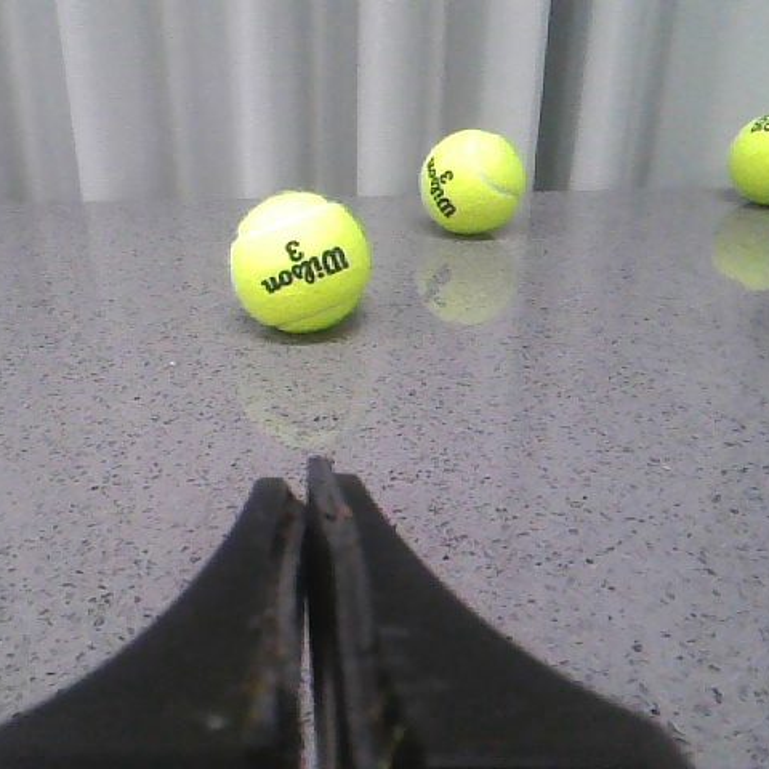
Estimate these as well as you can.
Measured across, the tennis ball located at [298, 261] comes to 63 millimetres.
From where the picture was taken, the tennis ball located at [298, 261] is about 340 millimetres away.
